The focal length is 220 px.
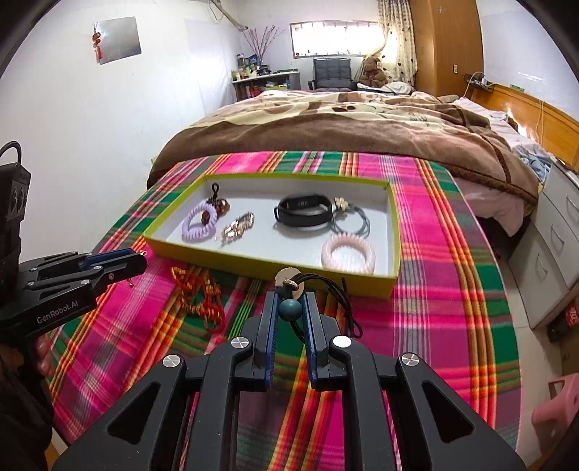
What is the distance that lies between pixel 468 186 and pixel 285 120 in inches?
28.29

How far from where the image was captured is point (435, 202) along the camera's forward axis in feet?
0.859

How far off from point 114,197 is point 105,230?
0.229 metres

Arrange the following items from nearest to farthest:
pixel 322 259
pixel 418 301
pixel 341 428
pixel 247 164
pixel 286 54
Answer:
pixel 341 428, pixel 418 301, pixel 322 259, pixel 247 164, pixel 286 54

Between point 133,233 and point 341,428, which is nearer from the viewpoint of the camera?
point 341,428

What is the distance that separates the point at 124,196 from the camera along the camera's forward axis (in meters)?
1.226

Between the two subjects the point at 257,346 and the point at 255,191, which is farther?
the point at 255,191

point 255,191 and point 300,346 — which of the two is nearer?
point 300,346

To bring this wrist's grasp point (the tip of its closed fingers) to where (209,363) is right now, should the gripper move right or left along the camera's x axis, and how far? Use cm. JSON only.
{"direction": "left", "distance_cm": 2.7}

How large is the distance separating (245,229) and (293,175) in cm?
9.9

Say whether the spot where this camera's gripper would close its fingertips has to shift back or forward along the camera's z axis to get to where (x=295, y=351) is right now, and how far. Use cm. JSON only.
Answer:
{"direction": "forward", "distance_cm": 2.6}

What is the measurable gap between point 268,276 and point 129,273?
124 mm

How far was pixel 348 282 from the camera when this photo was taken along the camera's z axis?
170 millimetres

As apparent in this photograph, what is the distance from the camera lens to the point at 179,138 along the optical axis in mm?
804

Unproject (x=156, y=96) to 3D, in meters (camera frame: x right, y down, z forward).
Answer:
(-1.037, -1.157, 1.254)

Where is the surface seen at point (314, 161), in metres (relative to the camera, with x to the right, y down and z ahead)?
(0.049, -0.148, 0.383)

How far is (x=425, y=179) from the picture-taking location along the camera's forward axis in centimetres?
30.7

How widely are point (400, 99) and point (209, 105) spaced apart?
1.812 m

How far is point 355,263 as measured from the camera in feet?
0.677

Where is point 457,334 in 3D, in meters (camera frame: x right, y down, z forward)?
(0.144, 0.077, 0.136)

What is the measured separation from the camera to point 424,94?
3.557 feet

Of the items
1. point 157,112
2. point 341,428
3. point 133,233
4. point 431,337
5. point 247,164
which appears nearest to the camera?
point 341,428

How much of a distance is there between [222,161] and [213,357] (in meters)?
0.453

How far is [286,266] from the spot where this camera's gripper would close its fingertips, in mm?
51

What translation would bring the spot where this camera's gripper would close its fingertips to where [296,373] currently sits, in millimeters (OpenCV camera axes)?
(5, 58, 13)

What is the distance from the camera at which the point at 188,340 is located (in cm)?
16.8

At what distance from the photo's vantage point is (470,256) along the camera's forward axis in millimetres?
188
